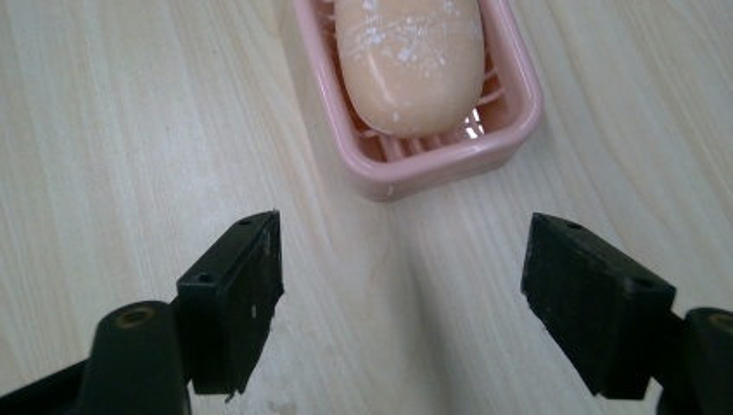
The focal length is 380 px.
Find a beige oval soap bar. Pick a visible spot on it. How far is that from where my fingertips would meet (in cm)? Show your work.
Where the fingertips would meet: at (395, 229), depth ~ 11.2 cm
Beige oval soap bar: at (410, 40), depth ~ 13.8 cm
Ahead = object depth - fingertip depth = 13.8 - 11.2 = 2.6 cm
Right of the fingertips ~ 0.8 cm
Down from the fingertips ~ -6.8 cm
Distance = sqrt(ahead**2 + right**2 + down**2) = sqrt(2.6**2 + 0.8**2 + (-6.8)**2) = 7.3 cm
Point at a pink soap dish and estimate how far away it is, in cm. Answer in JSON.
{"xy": [395, 168], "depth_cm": 14.4}
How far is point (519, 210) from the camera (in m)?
0.173
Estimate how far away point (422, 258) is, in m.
0.171
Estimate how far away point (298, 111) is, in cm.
18.4
